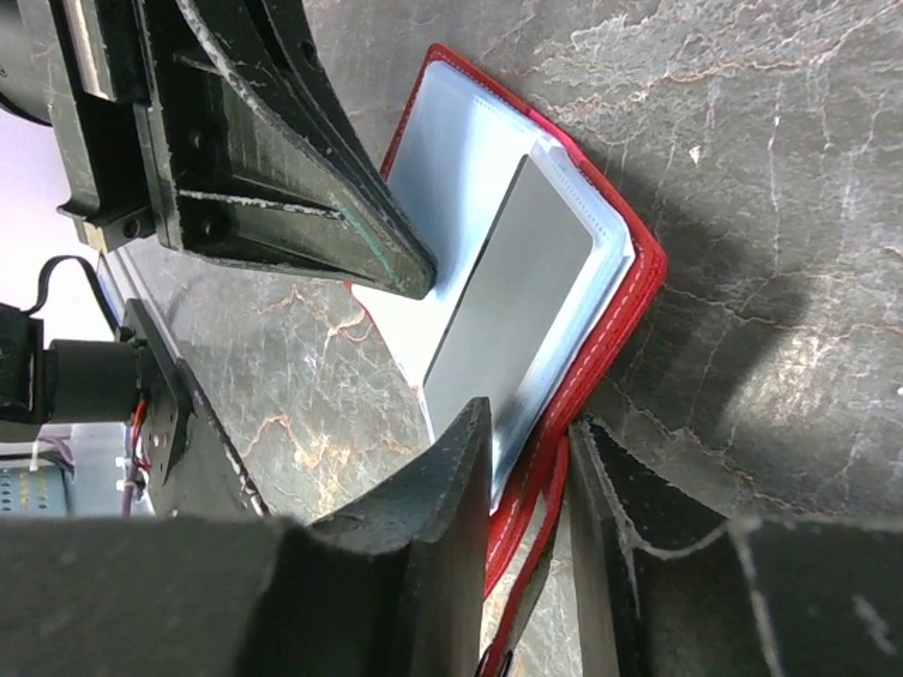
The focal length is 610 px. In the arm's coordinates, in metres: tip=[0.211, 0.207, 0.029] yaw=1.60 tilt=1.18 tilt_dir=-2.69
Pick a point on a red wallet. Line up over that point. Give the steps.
Red wallet: pixel (539, 473)
Spot straight below the gripper: (527, 409)
Error right in the image ≈ 0.005 m
Error up in the image ≈ -0.015 m
Image right, in the arm's axes = (cos(yaw), sin(yaw)) = (cos(1.60), sin(1.60)) = (-0.029, 1.000)
Image up, in the arm's axes = (-sin(yaw), cos(yaw)) = (-1.000, -0.029)
Move = error right * image right + error up * image up = 0.005 * (-0.029, 1.000) + (-0.015) * (-1.000, -0.029) = (0.015, 0.005) m
Goal = tip + move = (0.211, 0.207) + (0.015, 0.005) = (0.226, 0.212) m
Length of the move = sqrt(0.015^2 + 0.005^2) = 0.016 m
Already lined up (within 0.02 m)? 0.016 < 0.02, so yes
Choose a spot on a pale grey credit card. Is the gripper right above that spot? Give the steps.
Pale grey credit card: pixel (535, 253)
Spot straight below the gripper: (527, 409)
Error right in the image ≈ 0.000 m
Error up in the image ≈ 0.039 m
Image right, in the arm's axes = (cos(yaw), sin(yaw)) = (cos(1.60), sin(1.60)) = (-0.029, 1.000)
Image up, in the arm's axes = (-sin(yaw), cos(yaw)) = (-1.000, -0.029)
Move = error right * image right + error up * image up = 0.000 * (-0.029, 1.000) + 0.039 * (-1.000, -0.029) = (-0.039, -0.001) m
Goal = tip + move = (0.211, 0.207) + (-0.039, -0.001) = (0.172, 0.206) m
Length of the move = sqrt((-0.039)^2 + (-0.001)^2) = 0.039 m
Lined up (within 0.02 m)? 0.039 >= 0.02, so no
